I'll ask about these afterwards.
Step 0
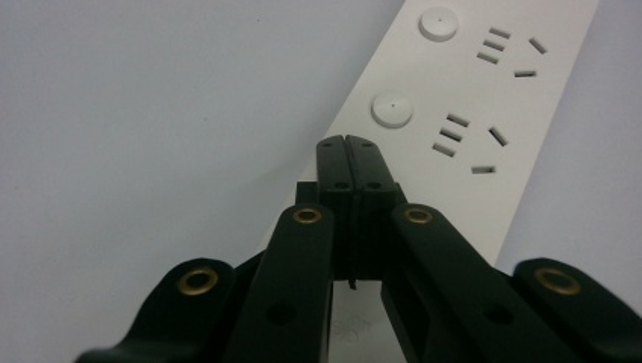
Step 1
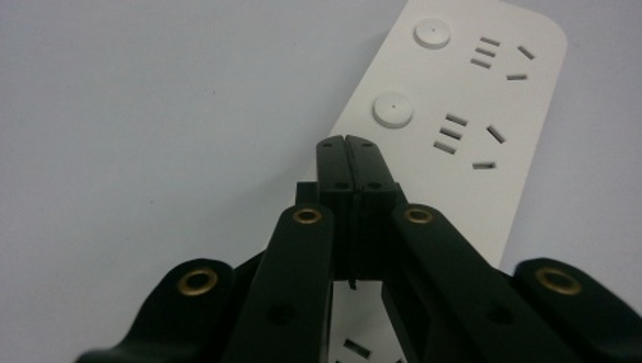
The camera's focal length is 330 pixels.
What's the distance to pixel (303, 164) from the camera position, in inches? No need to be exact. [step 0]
Approximately 6 inches
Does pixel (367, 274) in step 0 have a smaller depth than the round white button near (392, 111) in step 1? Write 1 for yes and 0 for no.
1
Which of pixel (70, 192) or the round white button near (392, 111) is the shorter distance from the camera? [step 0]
The round white button near (392, 111)
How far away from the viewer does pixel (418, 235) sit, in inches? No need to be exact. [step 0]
Approximately 3 inches
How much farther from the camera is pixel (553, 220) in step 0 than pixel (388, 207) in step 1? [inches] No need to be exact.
2 inches
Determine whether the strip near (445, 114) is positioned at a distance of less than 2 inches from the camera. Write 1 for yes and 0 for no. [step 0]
0
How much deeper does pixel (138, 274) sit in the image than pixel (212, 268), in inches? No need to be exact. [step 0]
Approximately 3 inches
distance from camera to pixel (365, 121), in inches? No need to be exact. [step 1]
Approximately 5 inches
